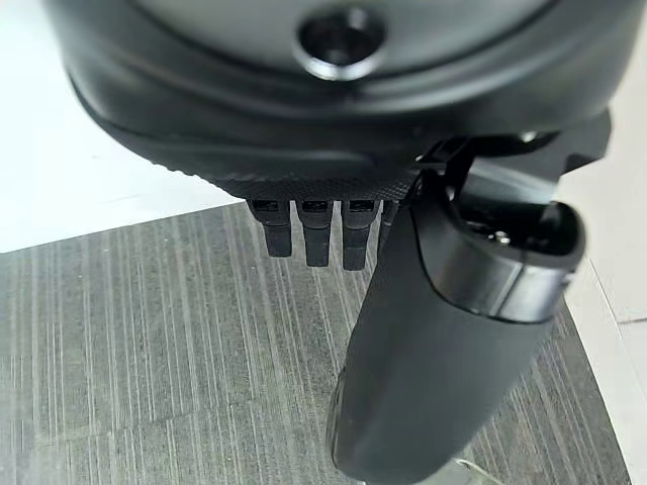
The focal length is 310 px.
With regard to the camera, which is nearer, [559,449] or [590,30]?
[590,30]

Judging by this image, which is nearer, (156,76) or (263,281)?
(156,76)

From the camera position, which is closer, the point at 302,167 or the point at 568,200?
the point at 302,167

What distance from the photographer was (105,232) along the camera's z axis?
646mm

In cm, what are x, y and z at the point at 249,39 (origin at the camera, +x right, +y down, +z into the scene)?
(-1.3, -3.1, 4.4)

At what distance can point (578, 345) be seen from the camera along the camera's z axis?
54.9 centimetres

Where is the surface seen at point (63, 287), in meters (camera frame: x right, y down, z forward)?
(-0.560, 0.067, 0.619)

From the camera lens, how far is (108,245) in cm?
63.9

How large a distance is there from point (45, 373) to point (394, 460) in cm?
78.2

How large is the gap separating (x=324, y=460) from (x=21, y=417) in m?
0.57

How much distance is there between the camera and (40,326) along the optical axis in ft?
1.97

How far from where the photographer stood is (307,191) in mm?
90

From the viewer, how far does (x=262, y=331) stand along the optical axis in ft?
1.92

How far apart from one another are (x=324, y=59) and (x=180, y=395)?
25.79 inches

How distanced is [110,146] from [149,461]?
20.91 inches

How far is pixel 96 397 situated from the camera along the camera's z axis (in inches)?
22.18

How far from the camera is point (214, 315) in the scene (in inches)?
23.42
